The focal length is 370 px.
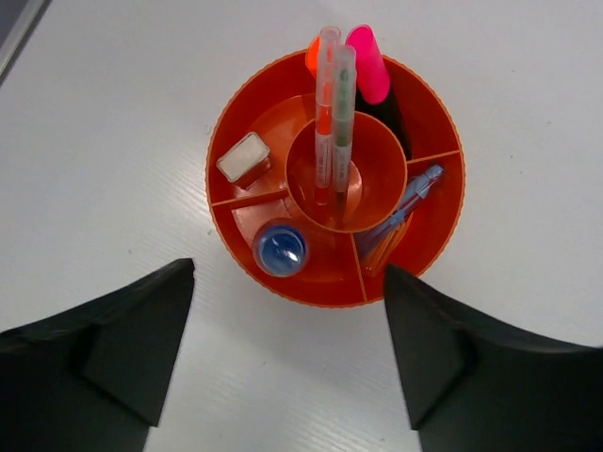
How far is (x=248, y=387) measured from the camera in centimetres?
30.2

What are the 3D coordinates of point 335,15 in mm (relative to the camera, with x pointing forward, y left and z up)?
(302, -28, 176)

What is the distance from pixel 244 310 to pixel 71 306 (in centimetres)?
13.8

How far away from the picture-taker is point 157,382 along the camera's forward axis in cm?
11.5

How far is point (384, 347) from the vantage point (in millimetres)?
308

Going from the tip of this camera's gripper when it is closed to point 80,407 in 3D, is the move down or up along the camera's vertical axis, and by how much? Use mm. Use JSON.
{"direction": "down", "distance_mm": 20}

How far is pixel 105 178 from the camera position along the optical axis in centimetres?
29.3

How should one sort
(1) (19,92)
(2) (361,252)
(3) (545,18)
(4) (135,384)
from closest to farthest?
(4) (135,384), (2) (361,252), (1) (19,92), (3) (545,18)

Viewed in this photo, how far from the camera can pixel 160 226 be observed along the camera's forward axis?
0.972ft

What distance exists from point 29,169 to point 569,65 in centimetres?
45.7

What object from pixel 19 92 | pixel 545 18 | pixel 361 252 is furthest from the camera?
pixel 545 18

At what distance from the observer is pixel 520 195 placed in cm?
31.4

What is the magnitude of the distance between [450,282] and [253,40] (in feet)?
0.849

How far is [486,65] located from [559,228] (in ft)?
0.502

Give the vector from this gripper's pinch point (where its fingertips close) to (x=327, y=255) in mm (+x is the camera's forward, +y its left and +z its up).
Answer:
(101, -23, -1)

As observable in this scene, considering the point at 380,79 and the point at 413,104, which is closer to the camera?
the point at 380,79

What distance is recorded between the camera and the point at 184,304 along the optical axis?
14.0 cm

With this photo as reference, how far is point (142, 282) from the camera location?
0.377ft

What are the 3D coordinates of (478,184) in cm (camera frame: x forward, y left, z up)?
(31.1, -14.9, 3.8)

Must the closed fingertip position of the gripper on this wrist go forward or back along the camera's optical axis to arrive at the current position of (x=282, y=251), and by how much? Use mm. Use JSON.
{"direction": "forward", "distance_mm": 32}

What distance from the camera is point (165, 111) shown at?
0.969 ft

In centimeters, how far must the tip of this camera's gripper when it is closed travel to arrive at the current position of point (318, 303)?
6.9

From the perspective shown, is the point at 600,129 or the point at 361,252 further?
the point at 600,129

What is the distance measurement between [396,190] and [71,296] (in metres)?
0.264

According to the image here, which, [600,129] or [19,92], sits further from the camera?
[600,129]

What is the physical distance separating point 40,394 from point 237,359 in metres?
0.250

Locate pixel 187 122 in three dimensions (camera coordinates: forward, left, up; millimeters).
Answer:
(297, 91, 86)
